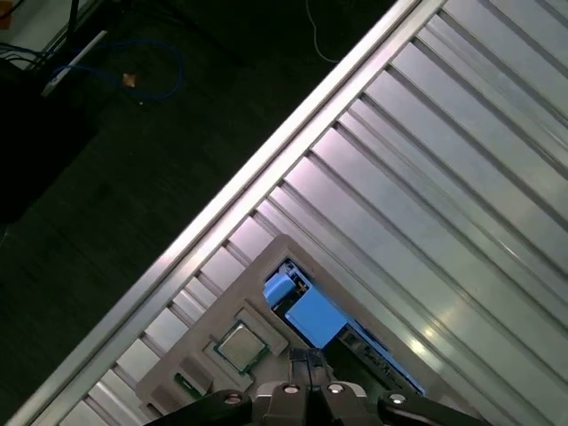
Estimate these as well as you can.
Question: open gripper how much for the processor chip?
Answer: I'd estimate 37mm.

